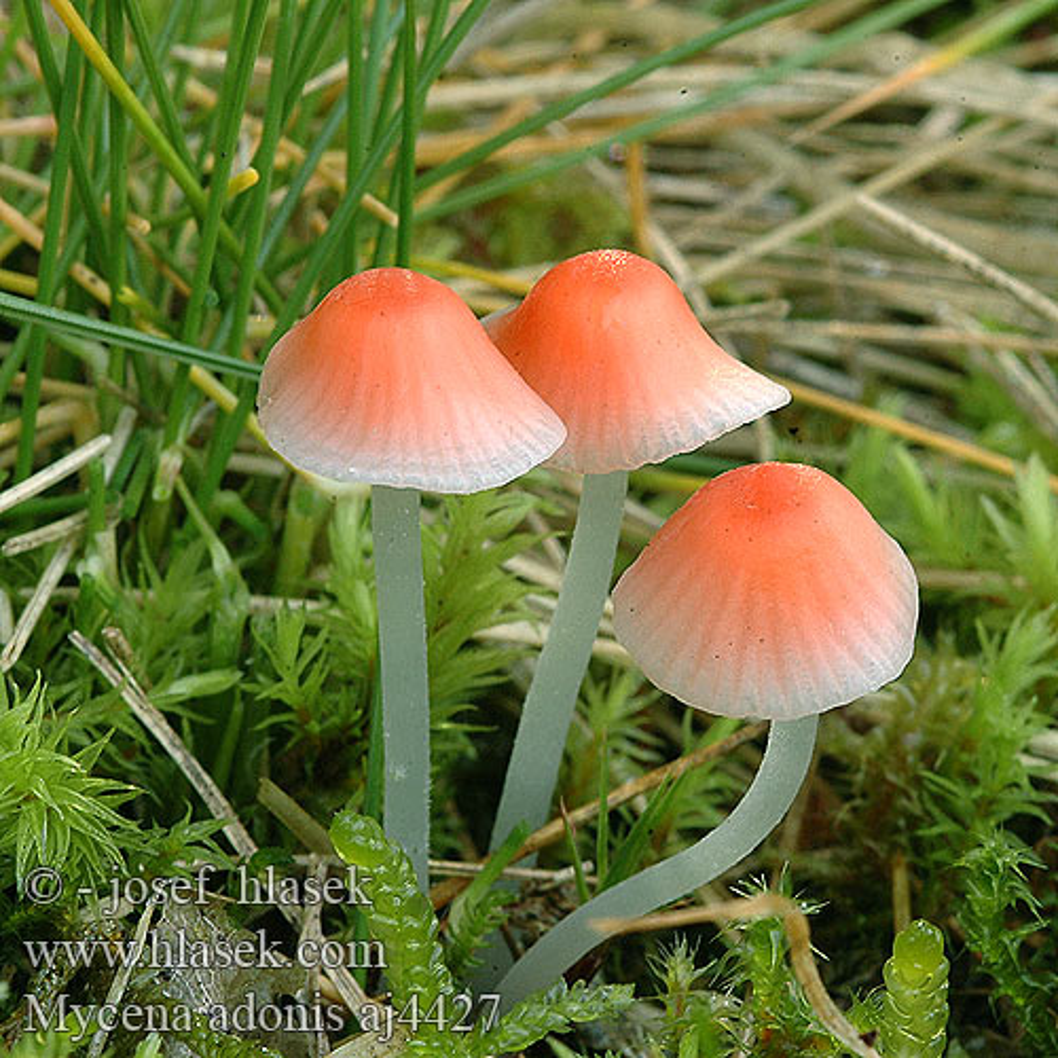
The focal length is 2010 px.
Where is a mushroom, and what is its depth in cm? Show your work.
Location: (403, 439)
Edge pixels: (394, 269), (424, 883)
Size in the image = sqrt((424 - 394)^2 + (883 - 269)^2) = 615 px
Physical size ≈ 2.7 cm
Distance from the camera = focal length * physical size / size in the image = 2010 * 2.7 / 615 = 8.8 cm
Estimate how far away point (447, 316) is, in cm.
8.9
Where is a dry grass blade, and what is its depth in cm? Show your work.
Location: (168, 741)
Edge pixels: (75, 631), (254, 851)
Size in the image = sqrt((254 - 75)^2 + (851 - 631)^2) = 284 px
Physical size ≈ 1.5 cm
Distance from the camera = focal length * physical size / size in the image = 2010 * 1.5 / 284 = 10.6 cm
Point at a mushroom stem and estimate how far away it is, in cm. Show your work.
Location: (400, 667)
Edge pixels: (392, 489), (422, 887)
Size in the image = sqrt((422 - 392)^2 + (887 - 489)^2) = 399 px
Physical size ≈ 2.0 cm
Distance from the camera = focal length * physical size / size in the image = 2010 * 2.0 / 399 = 10.1 cm
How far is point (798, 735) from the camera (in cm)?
9.4
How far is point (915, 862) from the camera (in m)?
0.120
